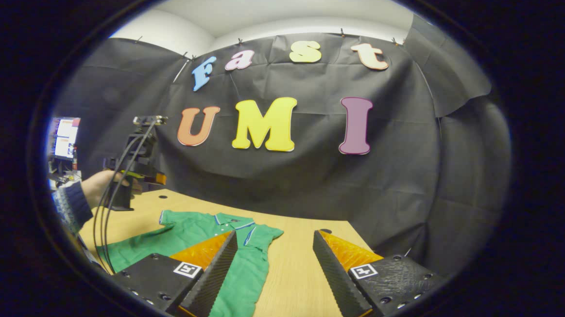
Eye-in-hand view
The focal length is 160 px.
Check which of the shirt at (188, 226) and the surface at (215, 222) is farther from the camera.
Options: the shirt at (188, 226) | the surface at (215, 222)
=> the surface at (215, 222)
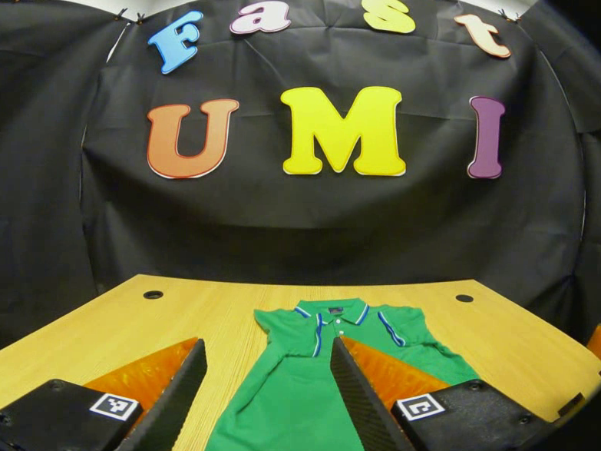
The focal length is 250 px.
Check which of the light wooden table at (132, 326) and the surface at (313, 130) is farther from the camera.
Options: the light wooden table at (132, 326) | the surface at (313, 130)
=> the surface at (313, 130)
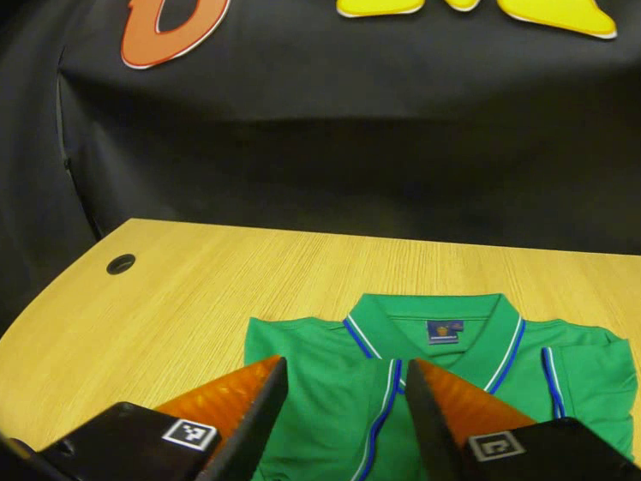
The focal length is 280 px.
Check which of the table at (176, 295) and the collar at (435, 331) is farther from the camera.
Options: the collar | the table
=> the table
